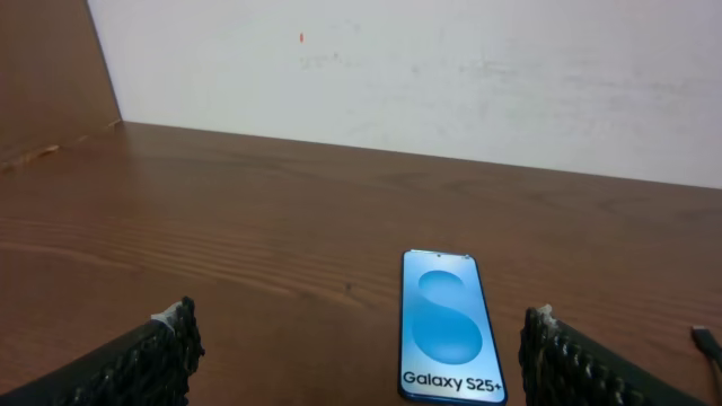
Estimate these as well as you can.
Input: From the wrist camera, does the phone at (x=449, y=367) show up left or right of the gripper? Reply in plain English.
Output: Relative to the end effector, the phone at (x=449, y=367) falls on the right.
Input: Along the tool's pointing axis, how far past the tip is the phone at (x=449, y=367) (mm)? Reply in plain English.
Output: Along the gripper's pointing direction, the phone at (x=449, y=367) lies ahead of the fingertips by 115 millimetres.
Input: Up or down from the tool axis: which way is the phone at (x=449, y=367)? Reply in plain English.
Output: In the end effector's frame, the vertical direction toward the phone at (x=449, y=367) is down.
